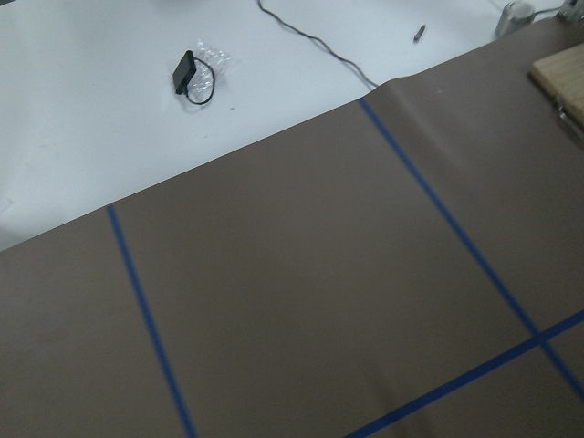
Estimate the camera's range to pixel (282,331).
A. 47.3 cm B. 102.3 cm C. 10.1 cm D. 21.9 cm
A.
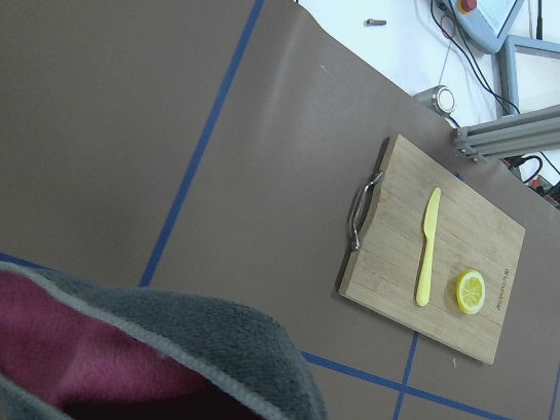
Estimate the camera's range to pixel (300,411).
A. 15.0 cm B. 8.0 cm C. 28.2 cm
A.
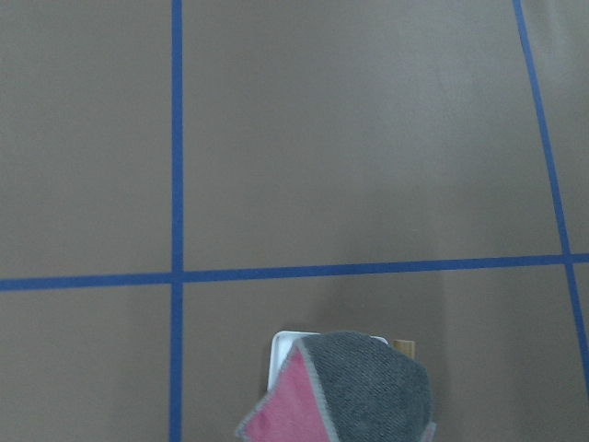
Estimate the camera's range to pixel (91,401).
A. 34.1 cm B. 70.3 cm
A.
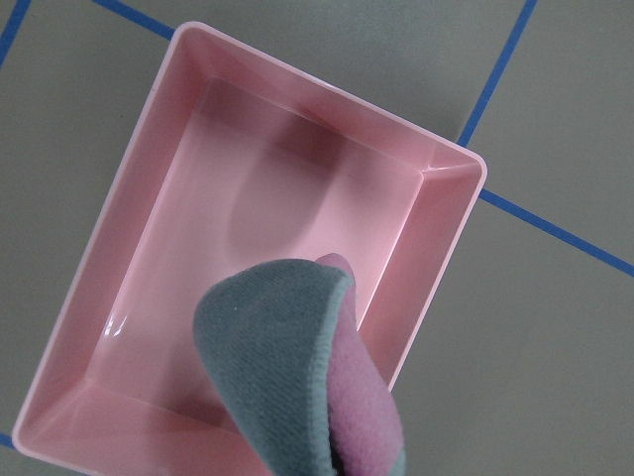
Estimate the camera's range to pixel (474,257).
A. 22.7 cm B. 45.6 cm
B.
